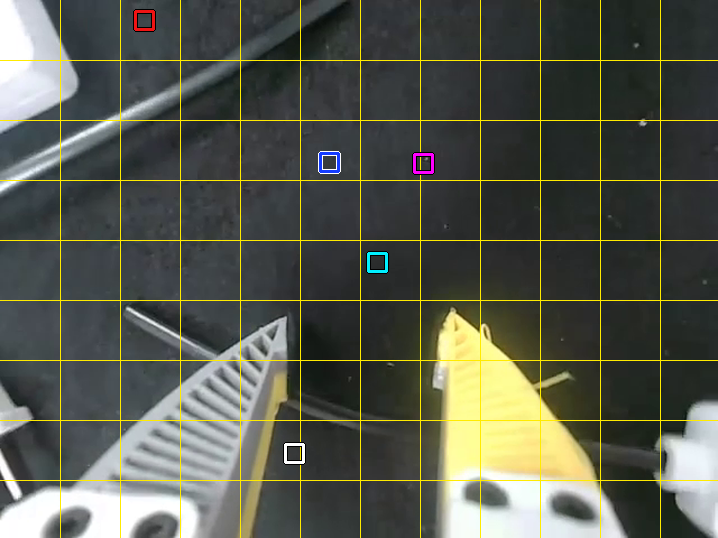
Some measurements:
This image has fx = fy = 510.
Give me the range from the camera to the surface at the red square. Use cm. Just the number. 11.9
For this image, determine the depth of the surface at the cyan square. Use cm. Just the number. 12.1
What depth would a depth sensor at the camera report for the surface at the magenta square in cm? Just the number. 11.9
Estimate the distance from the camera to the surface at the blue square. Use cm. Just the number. 12.0
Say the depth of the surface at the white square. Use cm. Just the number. 12.5
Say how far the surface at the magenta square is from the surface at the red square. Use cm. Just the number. 7.3
